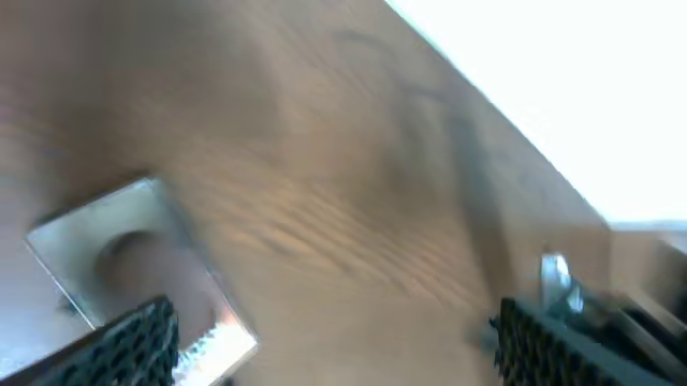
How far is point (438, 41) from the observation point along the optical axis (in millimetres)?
501

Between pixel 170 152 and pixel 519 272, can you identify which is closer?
pixel 170 152

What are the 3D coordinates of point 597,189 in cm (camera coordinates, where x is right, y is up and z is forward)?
(60.9, 1.0, 83.8)

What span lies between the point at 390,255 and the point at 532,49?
0.348m

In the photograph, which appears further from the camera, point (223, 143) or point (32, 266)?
point (223, 143)

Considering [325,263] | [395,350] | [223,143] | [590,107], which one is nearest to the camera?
[223,143]

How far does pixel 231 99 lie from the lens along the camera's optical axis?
310 millimetres

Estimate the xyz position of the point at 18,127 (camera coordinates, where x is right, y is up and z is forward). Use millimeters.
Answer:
(-207, 42, 218)

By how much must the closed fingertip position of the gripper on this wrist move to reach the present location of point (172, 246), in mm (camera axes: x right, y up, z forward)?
(-130, -6, 165)

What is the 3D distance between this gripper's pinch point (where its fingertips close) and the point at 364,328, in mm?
312

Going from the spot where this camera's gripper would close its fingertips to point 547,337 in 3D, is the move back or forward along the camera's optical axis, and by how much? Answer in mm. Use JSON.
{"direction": "back", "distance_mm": 17}

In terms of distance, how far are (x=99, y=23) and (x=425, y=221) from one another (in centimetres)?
39.3

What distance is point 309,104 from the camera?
0.363 metres

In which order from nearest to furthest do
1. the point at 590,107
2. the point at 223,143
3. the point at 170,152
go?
the point at 170,152 < the point at 223,143 < the point at 590,107

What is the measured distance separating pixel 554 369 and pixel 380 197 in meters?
0.341

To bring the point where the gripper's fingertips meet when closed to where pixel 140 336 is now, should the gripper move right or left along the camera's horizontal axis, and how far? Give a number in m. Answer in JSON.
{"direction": "left", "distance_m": 0.048}

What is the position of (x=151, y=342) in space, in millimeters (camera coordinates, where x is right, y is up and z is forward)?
(-49, -37, 87)

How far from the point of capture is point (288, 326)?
32.6cm

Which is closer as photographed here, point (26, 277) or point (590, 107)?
point (26, 277)

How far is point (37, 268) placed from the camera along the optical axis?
0.714 ft

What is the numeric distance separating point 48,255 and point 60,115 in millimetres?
93

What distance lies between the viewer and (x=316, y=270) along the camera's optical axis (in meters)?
0.351

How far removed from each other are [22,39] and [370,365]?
40.8 centimetres

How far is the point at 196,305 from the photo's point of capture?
26.8 centimetres

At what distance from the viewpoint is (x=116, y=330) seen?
0.242ft

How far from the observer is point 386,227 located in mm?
419

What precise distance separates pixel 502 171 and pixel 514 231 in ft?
0.363
